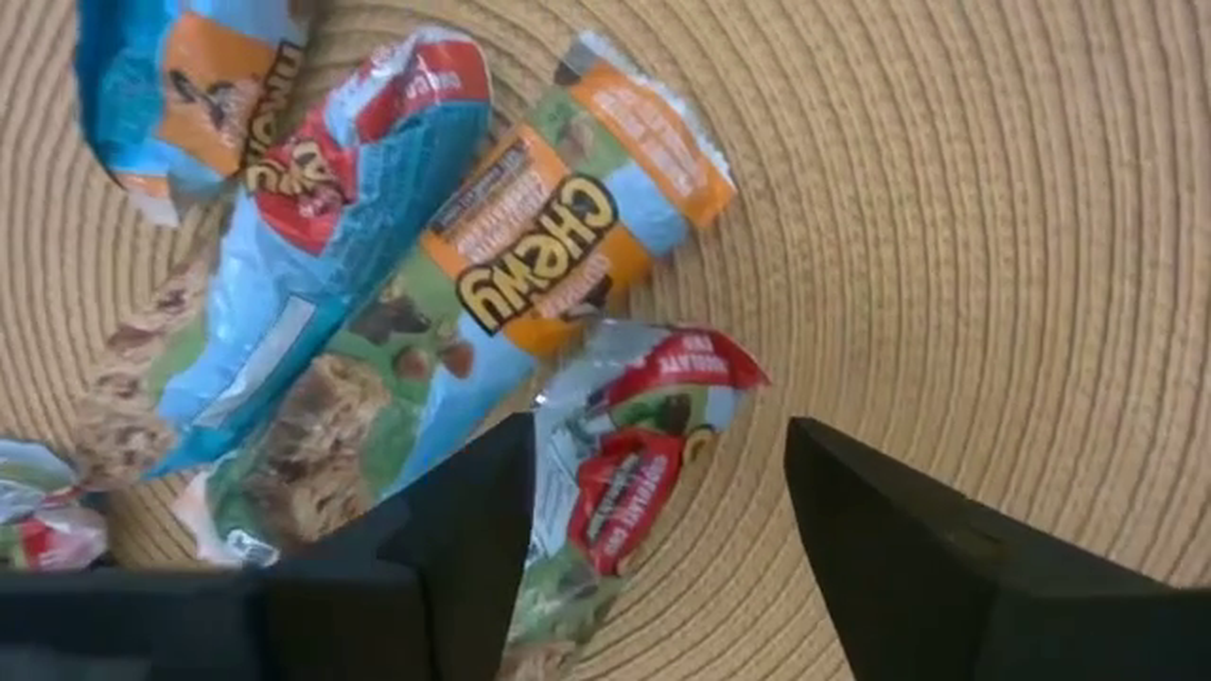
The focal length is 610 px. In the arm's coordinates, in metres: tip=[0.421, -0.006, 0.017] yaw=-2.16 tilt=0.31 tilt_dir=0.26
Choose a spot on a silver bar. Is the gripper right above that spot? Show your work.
Silver bar: at (634, 445)
Where the gripper would land: (665, 440)
Offset right in the image ~ -0.005 m
Offset up in the image ~ -0.001 m
Image right, in the arm's axes = (cos(yaw), sin(yaw)) = (cos(-2.16), sin(-2.16)) = (-0.556, -0.831)
Image up, in the arm's axes = (-sin(yaw), cos(yaw)) = (0.831, -0.556)
Move = offset right * image right + offset up * image up = -0.005 * (-0.556, -0.831) + (-0.001) * (0.831, -0.556) = (0.002, 0.005) m
New position = tip + move = (0.421, -0.006) + (0.002, 0.005) = (0.423, -0.001) m
Length of the move = sqrt(0.002**2 + 0.005**2) = 0.005 m
Lined up (within 0.02 m)? 0.005 < 0.02, so yes
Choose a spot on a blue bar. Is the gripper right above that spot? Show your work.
Blue bar: at (521, 256)
Where the gripper would land: (665, 440)
Offset right in the image ~ -0.027 m
Offset up in the image ~ 0.032 m
Image right, in the arm's axes = (cos(yaw), sin(yaw)) = (cos(-2.16), sin(-2.16)) = (-0.556, -0.831)
Image up, in the arm's axes = (-sin(yaw), cos(yaw)) = (0.831, -0.556)
Move = offset right * image right + offset up * image up = -0.027 * (-0.556, -0.831) + 0.032 * (0.831, -0.556) = (0.042, 0.005) m
New position = tip + move = (0.421, -0.006) + (0.042, 0.005) = (0.463, -0.001) m
Length of the move = sqrt(0.042**2 + 0.005**2) = 0.042 m
Lined up (within 0.02 m)? 0.042 >= 0.02, so no
